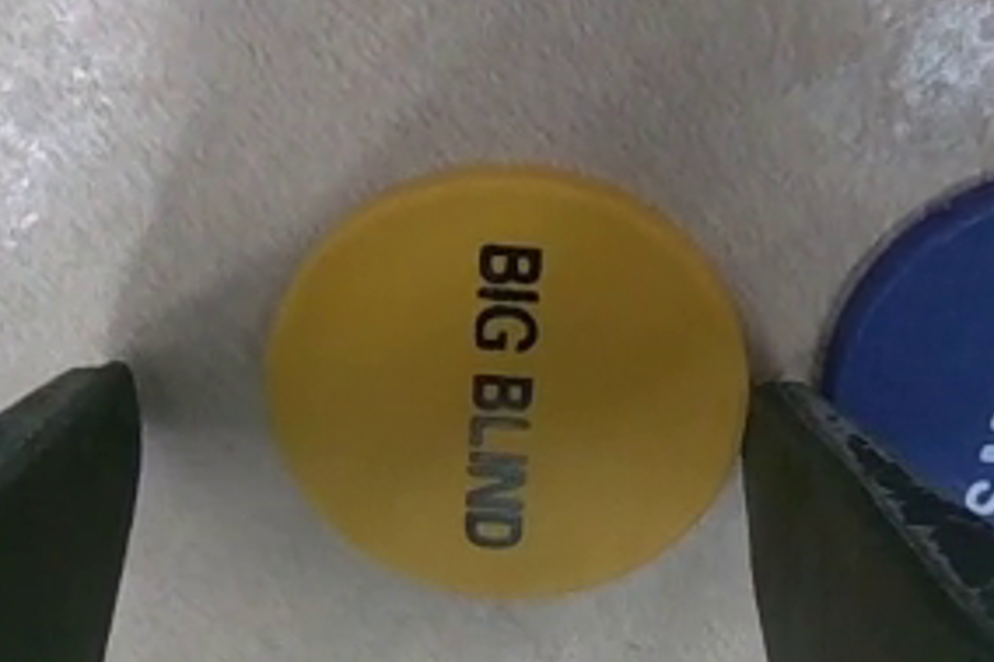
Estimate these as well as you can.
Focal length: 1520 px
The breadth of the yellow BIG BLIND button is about 47 millimetres.
